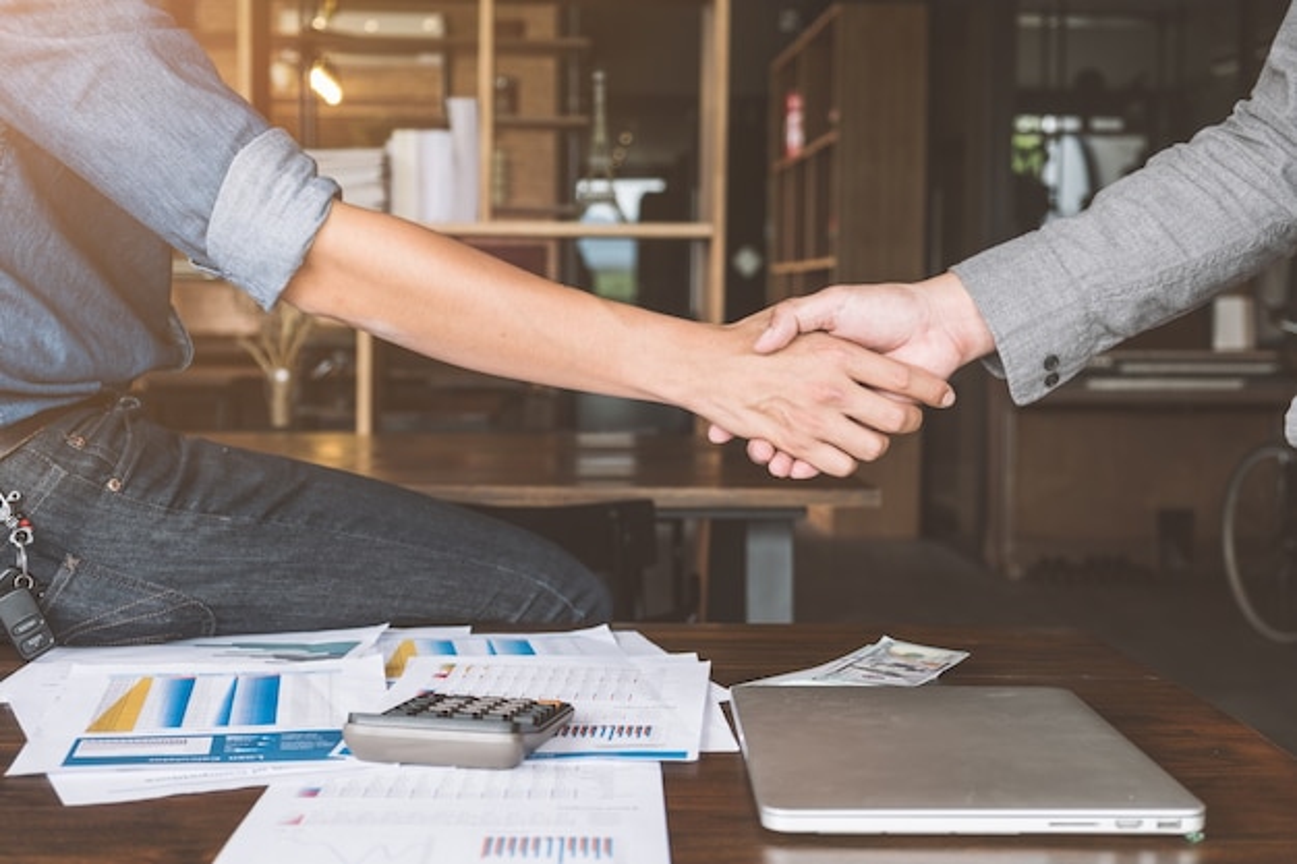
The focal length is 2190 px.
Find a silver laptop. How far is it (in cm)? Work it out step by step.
Position in the image: (947, 763)
Edge pixels: (740, 742), (1204, 809)
Span in pixels = √((1204 - 740)² + (809 - 742)²) = 469 px
Real span ≈ 34.1 cm
Depth = focal length × real span / span in pixels = 2190 × 34.1 / 469 = 159.2 cm
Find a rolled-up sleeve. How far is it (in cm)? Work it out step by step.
Position in the image: (266, 216)
Edge pixels: (245, 289), (289, 137)
Span in pixels = √((289 - 245)² + (289 - 137)²) = 158 px
Real span ≈ 13.6 cm
Depth = focal length × real span / span in pixels = 2190 × 13.6 / 158 = 188.5 cm
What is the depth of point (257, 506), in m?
2.143
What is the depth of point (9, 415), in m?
1.999
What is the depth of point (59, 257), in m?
2.021
